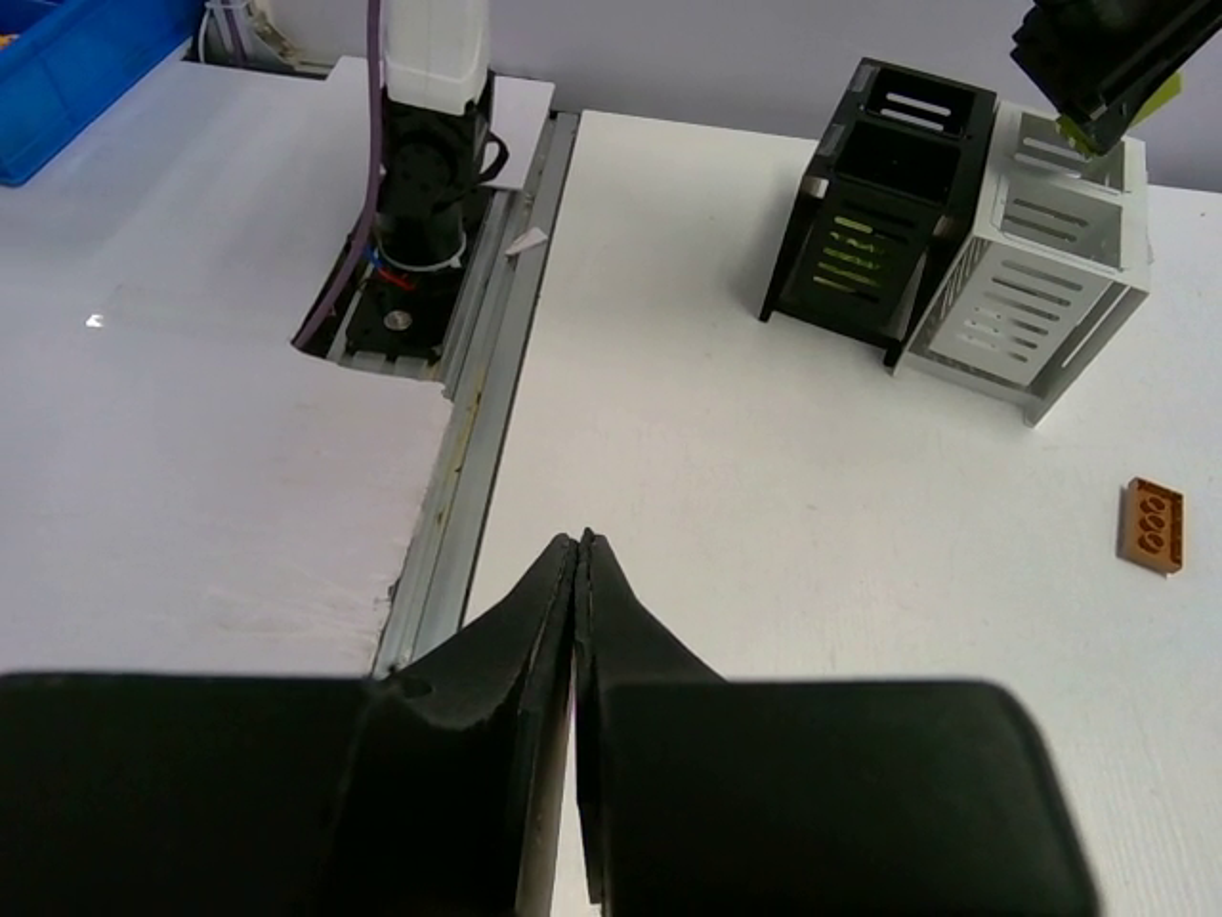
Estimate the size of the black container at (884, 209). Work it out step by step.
True span: about 21.2 cm
Edges: (841, 333), (931, 75)
Span in the image = sqrt((931 - 841)^2 + (333 - 75)^2) = 273 px
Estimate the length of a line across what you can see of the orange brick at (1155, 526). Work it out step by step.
True span: about 3.9 cm
Edges: (1123, 526), (1182, 526)
Span in the image = 1182 - 1123 = 59 px
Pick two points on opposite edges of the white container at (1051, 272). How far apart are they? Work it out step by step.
True span: about 10.9 cm
Edges: (968, 238), (1139, 305)
Span in the image = sqrt((1139 - 968)^2 + (305 - 238)^2) = 184 px
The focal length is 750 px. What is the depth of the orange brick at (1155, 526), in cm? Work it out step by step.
Depth = focal length * true span / span in the image = 750 * 3.9 / 59 = 49.6 cm
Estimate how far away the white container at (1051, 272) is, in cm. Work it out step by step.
Depth = focal length * true span / span in the image = 750 * 10.9 / 184 = 44.4 cm
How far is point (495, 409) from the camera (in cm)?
51.6
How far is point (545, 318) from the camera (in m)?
0.569
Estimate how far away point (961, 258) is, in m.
0.477
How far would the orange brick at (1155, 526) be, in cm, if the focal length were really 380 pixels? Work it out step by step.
Depth = focal length * true span / span in the image = 380 * 3.9 / 59 = 25.1 cm
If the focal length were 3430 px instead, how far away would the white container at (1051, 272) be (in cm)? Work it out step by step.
Depth = focal length * true span / span in the image = 3430 * 10.9 / 184 = 203.2 cm
